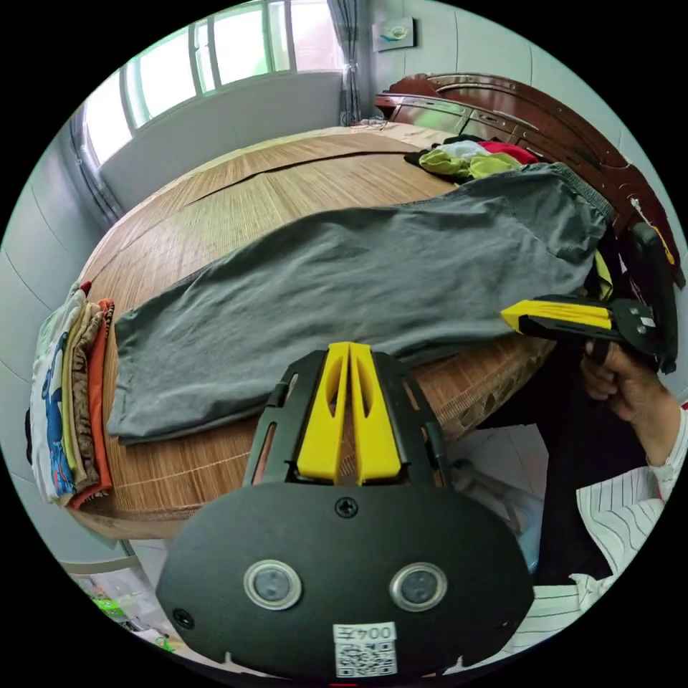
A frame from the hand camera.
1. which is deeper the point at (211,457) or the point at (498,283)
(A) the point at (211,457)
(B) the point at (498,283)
B
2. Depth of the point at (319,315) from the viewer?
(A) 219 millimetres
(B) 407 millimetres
A
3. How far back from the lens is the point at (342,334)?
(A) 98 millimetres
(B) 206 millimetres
B
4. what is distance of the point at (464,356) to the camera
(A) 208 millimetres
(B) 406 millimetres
A
